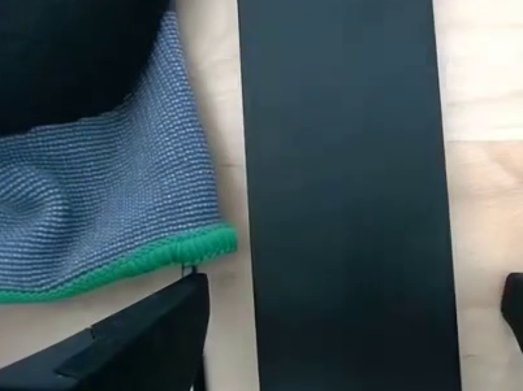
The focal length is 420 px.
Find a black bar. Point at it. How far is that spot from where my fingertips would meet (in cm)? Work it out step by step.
Where the fingertips would meet: pixel (363, 293), depth ≈ 11.0 cm
Black bar: pixel (354, 281), depth ≈ 11.0 cm
Forward = object depth − fingertip depth = 11.0 − 11.0 = 0.0 cm
Right of the fingertips ≈ -0.2 cm
Down from the fingertips ≈ -0.3 cm
Total distance = √(forward² + right² + down²) = √(0.0² + (-0.2)² + (-0.3)²) = 0.4 cm
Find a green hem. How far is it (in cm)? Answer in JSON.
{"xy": [189, 248], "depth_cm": 10.1}
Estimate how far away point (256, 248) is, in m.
0.11
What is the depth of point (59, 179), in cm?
10.2
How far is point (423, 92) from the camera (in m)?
0.11
